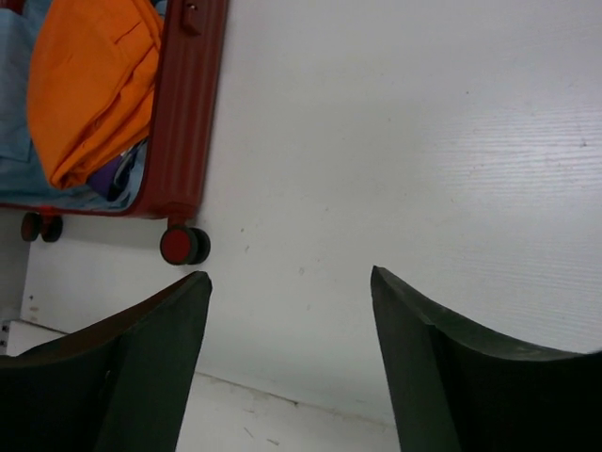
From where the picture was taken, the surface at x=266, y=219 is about 500 mm away.
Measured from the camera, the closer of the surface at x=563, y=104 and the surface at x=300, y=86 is the surface at x=563, y=104.
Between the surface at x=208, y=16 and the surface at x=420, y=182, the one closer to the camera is the surface at x=420, y=182.
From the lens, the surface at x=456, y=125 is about 402 mm away.
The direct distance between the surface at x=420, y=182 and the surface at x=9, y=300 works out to 869 mm.
